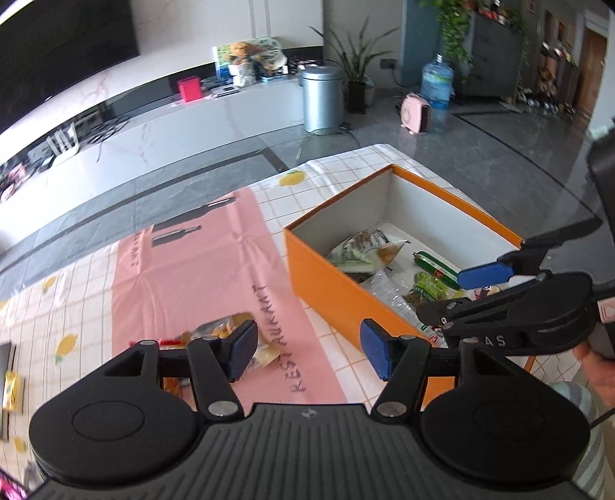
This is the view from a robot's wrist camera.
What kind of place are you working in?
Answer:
An indoor room with a tiled floor
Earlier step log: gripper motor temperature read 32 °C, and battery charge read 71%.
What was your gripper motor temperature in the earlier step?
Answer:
The gripper motor temperature was 32 °C.
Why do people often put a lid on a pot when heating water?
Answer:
A lid keeps heat in, so the water boils faster.
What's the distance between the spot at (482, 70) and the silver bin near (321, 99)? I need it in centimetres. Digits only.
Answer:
179.0
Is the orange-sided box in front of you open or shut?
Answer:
The box is open at the top.
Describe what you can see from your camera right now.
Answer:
Black grippers reach over a table with a lemon-print cloth and a pink runner, where an open orange-sided box holds several packets and more packaged items lie nearby, with a grey tiled room behind.
